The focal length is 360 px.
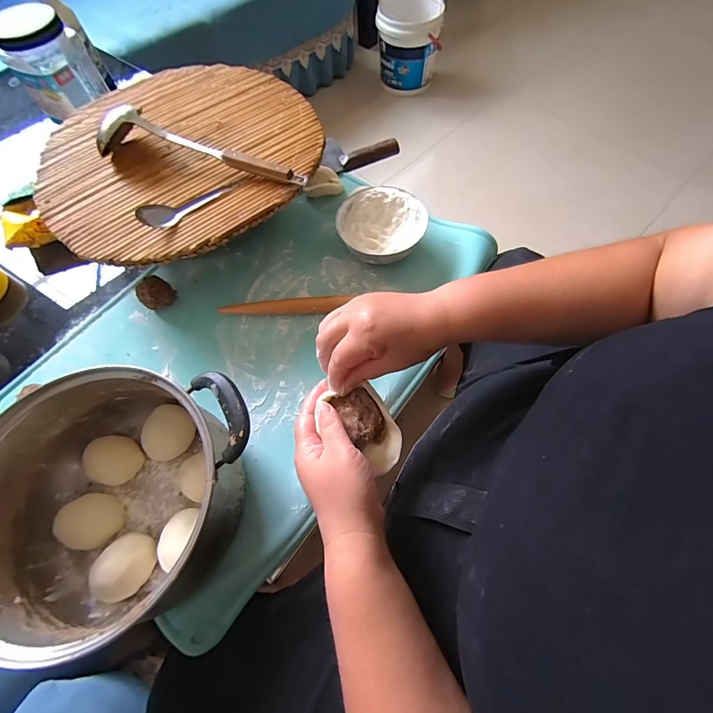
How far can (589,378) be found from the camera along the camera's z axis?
0.211 metres

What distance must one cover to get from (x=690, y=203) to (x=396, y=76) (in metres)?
1.234

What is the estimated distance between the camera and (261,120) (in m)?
0.587

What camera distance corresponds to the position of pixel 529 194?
1282mm

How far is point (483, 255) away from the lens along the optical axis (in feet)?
1.949

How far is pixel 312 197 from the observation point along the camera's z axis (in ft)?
2.232

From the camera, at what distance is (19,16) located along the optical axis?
2.216ft

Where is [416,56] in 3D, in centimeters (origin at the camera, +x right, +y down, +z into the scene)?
(25.1, -125.2, 149.0)

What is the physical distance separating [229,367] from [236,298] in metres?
0.127

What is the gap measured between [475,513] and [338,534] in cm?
10.3

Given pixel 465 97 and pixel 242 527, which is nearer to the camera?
pixel 242 527

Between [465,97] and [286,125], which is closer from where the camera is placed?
[286,125]

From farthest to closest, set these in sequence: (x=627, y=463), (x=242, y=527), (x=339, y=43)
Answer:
(x=339, y=43) > (x=242, y=527) > (x=627, y=463)

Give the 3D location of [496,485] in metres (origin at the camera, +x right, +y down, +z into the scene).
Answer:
(0.090, 0.083, 0.230)

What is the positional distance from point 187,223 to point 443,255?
40.3 cm

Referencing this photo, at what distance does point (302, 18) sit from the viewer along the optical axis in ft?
4.600

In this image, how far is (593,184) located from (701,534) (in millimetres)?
1498

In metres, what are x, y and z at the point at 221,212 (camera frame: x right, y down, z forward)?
(-0.189, -0.202, 0.501)

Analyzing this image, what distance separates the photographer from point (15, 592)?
35.4 cm

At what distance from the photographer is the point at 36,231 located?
627mm

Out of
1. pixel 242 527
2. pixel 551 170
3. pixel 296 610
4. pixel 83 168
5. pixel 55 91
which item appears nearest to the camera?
pixel 296 610

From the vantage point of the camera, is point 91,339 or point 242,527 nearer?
point 242,527

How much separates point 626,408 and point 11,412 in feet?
1.712
